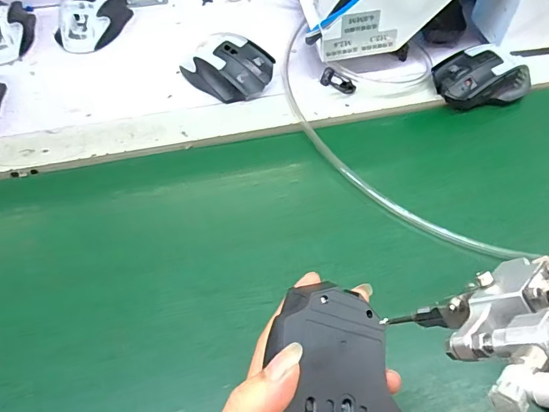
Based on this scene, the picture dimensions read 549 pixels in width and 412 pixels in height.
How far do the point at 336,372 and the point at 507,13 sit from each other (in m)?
0.45

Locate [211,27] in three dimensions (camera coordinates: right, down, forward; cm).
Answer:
(-8.0, -22.8, 54.6)

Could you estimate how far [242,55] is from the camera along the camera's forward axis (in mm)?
457

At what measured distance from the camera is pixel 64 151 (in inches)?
16.84

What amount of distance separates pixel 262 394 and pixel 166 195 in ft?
0.82

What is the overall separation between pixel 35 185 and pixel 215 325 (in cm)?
22.2

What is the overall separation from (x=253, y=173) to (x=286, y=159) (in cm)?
3.6

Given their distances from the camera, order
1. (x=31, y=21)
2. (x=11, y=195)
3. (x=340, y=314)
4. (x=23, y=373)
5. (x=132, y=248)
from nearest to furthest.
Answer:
1. (x=340, y=314)
2. (x=23, y=373)
3. (x=132, y=248)
4. (x=11, y=195)
5. (x=31, y=21)

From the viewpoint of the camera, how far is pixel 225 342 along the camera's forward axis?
32.2 cm

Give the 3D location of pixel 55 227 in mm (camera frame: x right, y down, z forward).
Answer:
(-186, 18, 376)

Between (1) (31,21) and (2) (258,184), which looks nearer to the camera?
(2) (258,184)

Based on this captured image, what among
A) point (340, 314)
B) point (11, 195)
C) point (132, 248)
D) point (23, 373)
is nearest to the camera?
point (340, 314)

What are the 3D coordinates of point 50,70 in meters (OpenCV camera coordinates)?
(-0.258, -0.156, 0.504)

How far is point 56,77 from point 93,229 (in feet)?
0.74

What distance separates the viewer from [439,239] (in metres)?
0.35

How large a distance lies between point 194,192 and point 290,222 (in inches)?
3.72

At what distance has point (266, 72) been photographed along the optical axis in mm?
460

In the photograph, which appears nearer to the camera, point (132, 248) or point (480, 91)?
point (132, 248)

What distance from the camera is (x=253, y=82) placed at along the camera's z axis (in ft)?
1.49

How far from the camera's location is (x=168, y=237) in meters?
0.37

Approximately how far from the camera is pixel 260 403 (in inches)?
6.98

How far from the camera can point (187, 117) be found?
0.45 m
